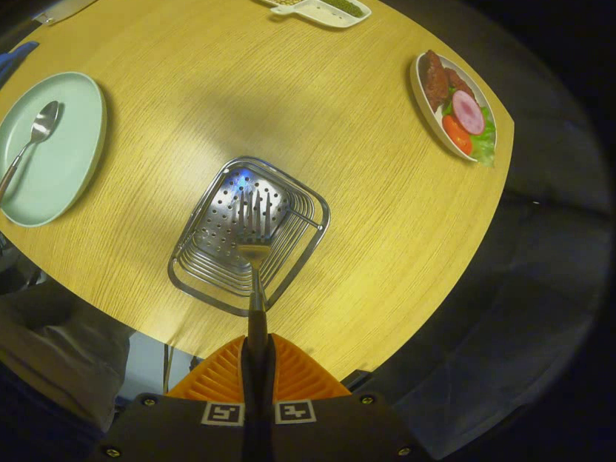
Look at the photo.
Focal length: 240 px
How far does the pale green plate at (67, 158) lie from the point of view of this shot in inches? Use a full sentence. The photo places the pale green plate at (67, 158) at a depth of 6.1 inches.
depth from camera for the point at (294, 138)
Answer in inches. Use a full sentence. From the look of it, the point at (294, 138) is 9.2 inches from the camera.
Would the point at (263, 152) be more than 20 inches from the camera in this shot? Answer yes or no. no
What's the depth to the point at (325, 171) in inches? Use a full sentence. Measured from the camera, the point at (325, 171) is 9.9 inches away.
